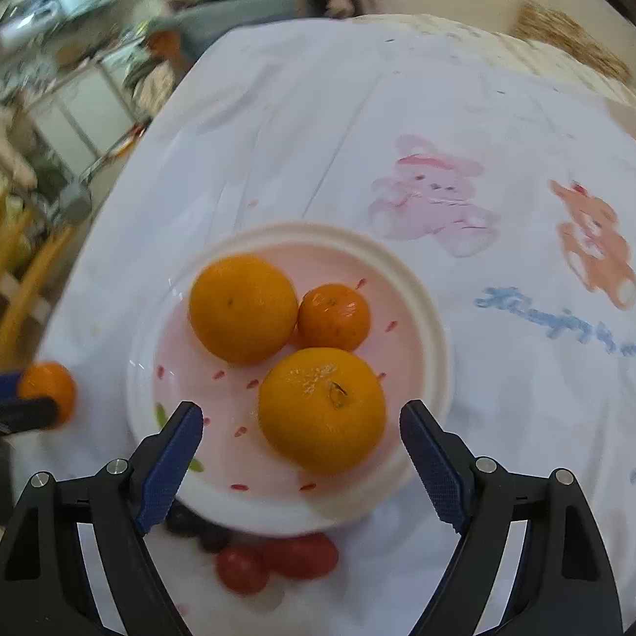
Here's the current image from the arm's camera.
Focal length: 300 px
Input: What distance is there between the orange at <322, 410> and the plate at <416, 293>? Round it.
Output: 10 cm or so.
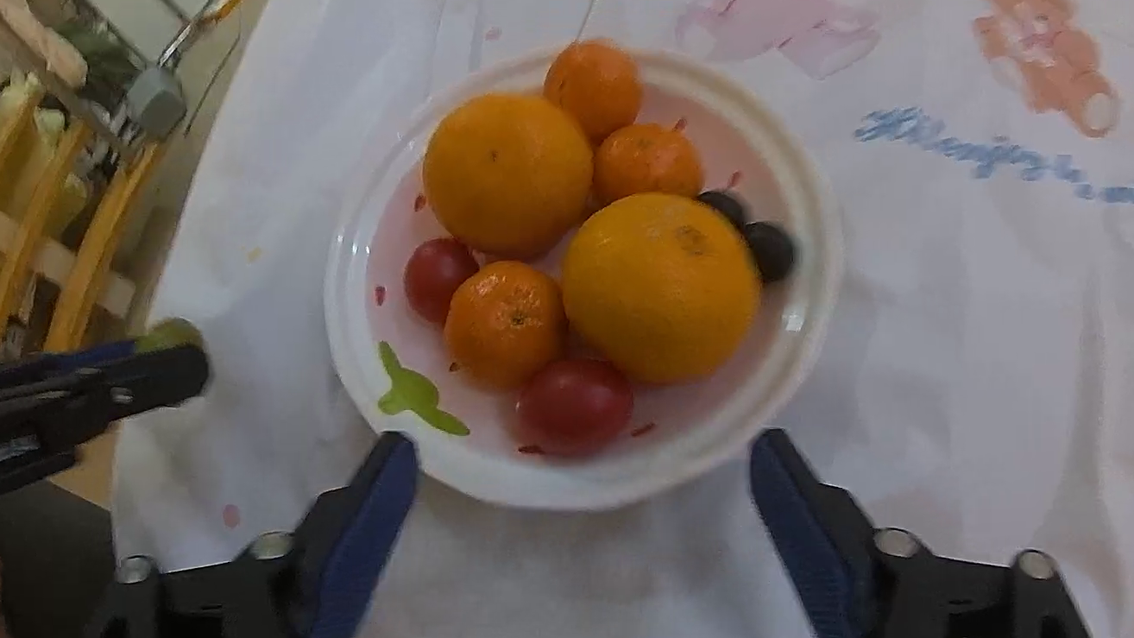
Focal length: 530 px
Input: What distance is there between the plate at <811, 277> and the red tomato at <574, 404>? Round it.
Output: 9 cm or so.
